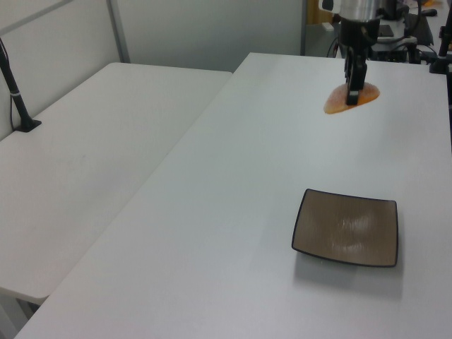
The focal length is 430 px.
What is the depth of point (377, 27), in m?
0.837
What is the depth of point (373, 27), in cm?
82.9
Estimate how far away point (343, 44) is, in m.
0.863
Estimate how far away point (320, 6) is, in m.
0.878
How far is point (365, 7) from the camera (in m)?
0.798
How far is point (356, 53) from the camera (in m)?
0.854
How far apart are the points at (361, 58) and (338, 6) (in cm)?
11.1
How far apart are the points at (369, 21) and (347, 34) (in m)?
0.047
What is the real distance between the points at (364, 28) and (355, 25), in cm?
1.9
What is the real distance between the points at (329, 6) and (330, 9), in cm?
0.7
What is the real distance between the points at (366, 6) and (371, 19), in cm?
2.8
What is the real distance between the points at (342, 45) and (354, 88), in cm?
8.9
